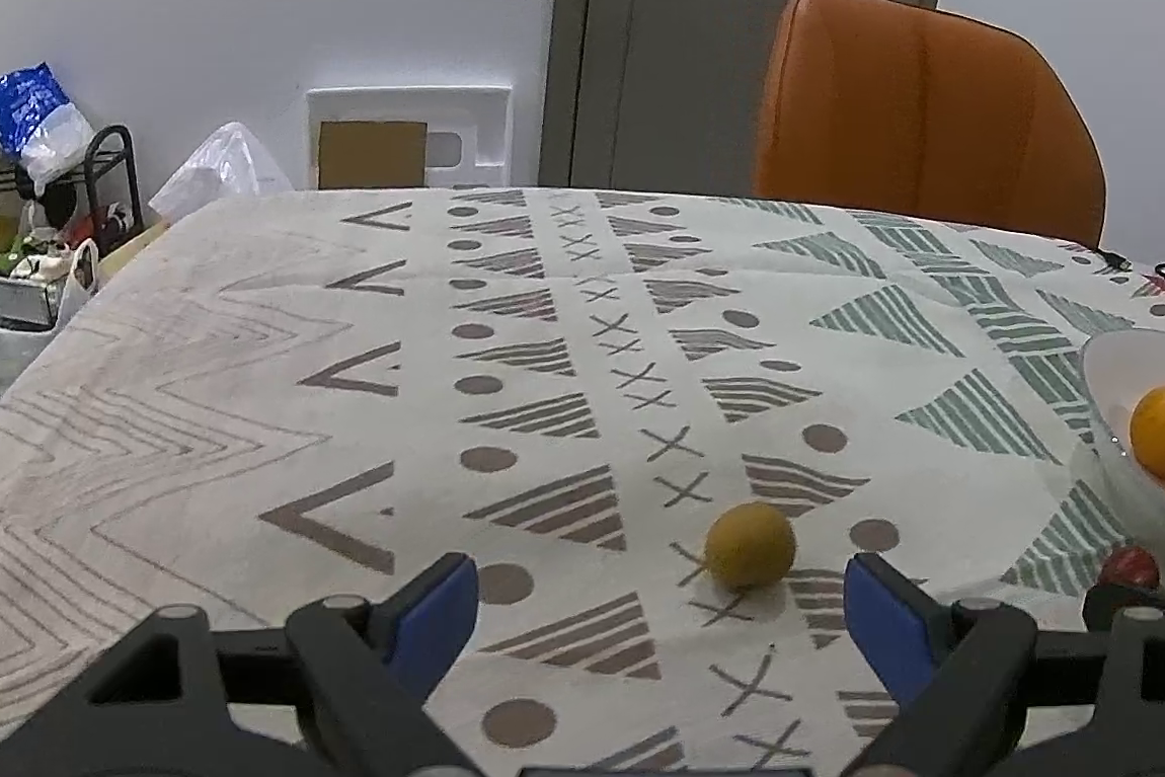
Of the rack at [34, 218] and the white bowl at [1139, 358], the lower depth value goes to the white bowl.
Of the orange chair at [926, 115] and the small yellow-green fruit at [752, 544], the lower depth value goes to the small yellow-green fruit.
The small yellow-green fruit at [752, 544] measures 2.9cm across.
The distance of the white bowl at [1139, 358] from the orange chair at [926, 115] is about 54.8cm.
